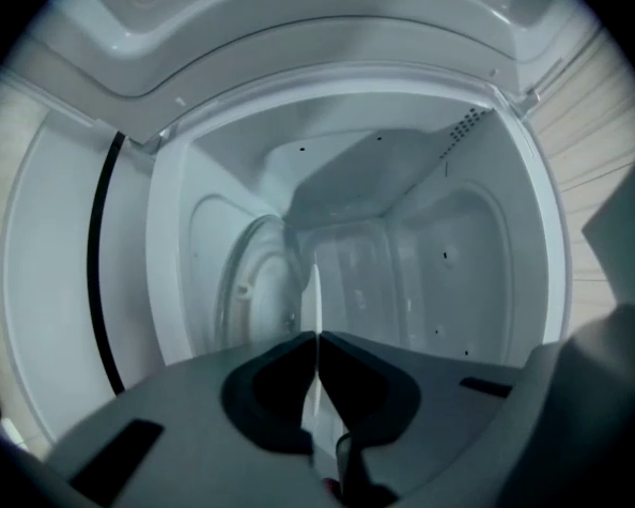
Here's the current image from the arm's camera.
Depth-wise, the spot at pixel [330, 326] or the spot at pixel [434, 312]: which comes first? spot at pixel [434, 312]
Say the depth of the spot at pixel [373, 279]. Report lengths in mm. 278
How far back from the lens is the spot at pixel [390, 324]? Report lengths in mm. 266
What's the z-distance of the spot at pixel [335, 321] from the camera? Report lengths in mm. 287
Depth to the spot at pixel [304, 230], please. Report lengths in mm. 290
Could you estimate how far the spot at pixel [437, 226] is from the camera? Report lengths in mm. 154
